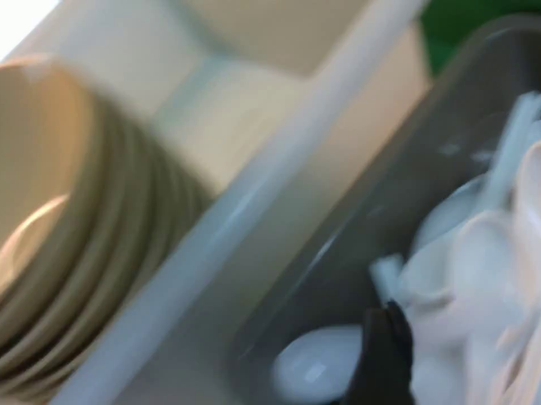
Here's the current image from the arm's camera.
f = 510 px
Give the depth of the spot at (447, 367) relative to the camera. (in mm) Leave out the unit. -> 231
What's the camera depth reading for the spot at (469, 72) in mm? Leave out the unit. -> 271
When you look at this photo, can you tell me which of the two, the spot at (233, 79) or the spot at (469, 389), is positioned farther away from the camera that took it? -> spot at (233, 79)
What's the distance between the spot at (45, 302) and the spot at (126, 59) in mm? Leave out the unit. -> 384
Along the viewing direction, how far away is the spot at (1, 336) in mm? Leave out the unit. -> 214
